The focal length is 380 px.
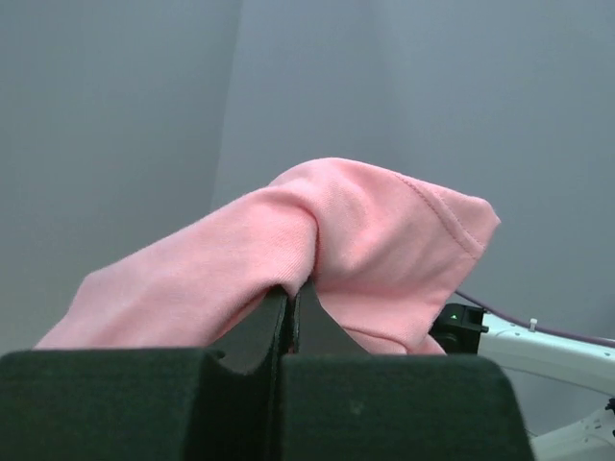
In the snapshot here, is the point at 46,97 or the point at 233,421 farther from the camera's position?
the point at 46,97

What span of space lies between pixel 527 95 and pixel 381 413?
0.80m

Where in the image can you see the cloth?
(317, 240)

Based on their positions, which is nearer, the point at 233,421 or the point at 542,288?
the point at 233,421

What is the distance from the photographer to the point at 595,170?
0.68 metres

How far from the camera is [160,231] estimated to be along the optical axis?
88.4cm

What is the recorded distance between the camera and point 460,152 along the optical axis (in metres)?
0.75

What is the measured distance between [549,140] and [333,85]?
430mm

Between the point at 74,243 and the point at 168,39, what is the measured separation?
42.1 centimetres

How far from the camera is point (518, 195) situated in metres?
0.73

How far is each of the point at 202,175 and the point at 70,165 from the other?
33.7 centimetres

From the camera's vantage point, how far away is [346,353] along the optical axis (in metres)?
0.03

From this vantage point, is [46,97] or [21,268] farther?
[21,268]

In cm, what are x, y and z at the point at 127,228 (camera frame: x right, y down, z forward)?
(-38.5, -1.6, 78.6)

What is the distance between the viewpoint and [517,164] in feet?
2.36

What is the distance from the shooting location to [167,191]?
0.85 m

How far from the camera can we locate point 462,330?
48.7 cm

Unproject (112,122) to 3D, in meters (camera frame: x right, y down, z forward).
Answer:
(-0.352, -0.202, 0.665)
